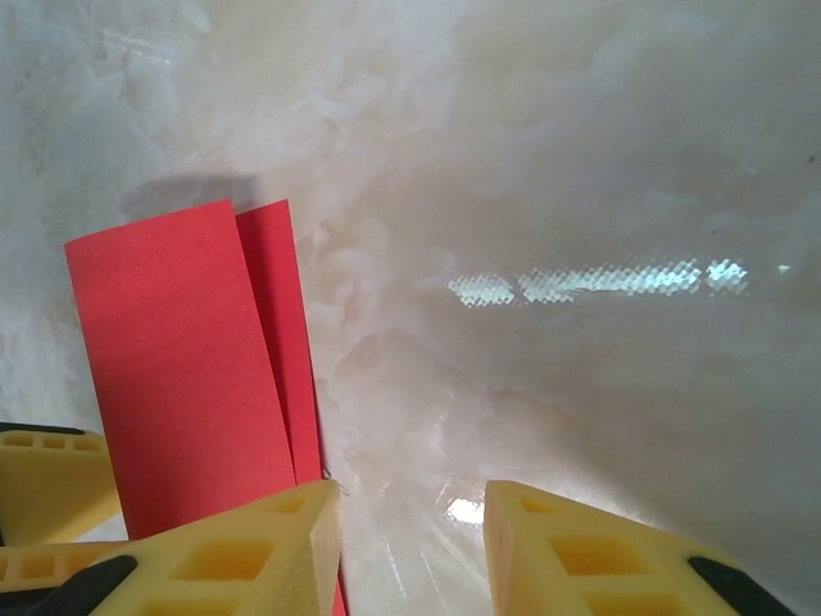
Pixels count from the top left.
is the red paper at [169, 320] on the gripper's right side
Write 1 for yes and 0 for no.
0
Question for the scene: gripper goes 10 cm ahead in its facing direction — is the red paper at [169, 320] still beyond it? Write 1 for yes and 0 for no.
0
